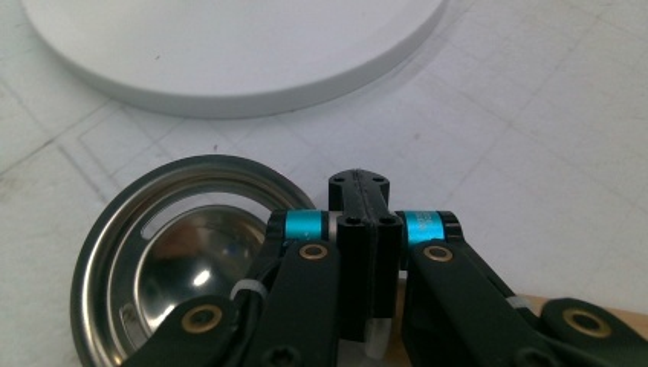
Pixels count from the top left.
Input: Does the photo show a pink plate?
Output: no
Input: Give the pixel coordinates of a steel bowl. It may not be in the frame, in which case answer 'n/a'.
Output: <164, 259>
